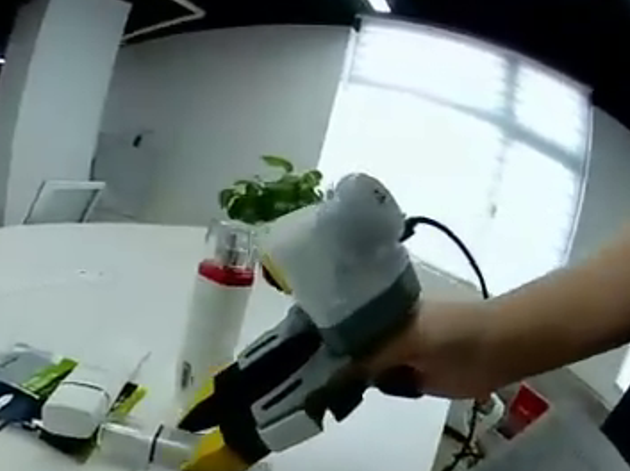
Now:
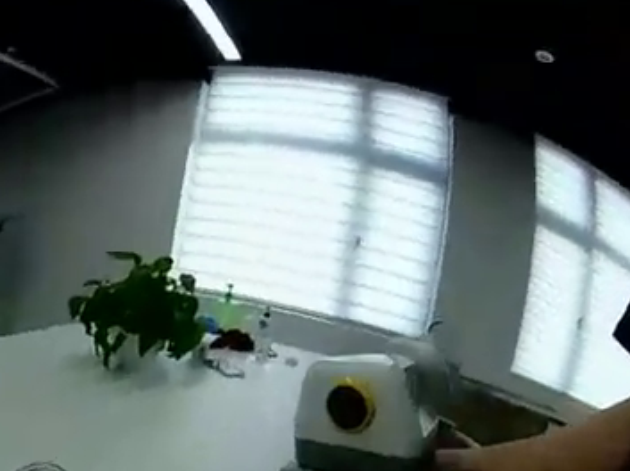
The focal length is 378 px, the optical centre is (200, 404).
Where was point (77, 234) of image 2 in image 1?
[219, 154]
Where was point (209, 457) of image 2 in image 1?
hidden
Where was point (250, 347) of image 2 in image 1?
hidden
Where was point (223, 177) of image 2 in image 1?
[369, 122]
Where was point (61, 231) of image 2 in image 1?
[203, 149]
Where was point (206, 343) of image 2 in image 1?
hidden
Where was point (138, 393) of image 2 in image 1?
hidden
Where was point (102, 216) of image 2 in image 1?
[246, 141]
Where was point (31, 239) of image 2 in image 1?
[171, 154]
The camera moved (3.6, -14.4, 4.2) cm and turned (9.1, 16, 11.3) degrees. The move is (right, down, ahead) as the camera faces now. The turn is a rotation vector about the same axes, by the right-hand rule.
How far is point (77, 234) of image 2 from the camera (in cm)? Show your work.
In image 1: (219, 154)
Lens distortion: too large to triangulate
Depth by eye ≈ 263.9 cm
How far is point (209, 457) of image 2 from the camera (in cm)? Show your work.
In image 1: hidden, so can't triangulate
Depth by eye ≈ 66.4 cm
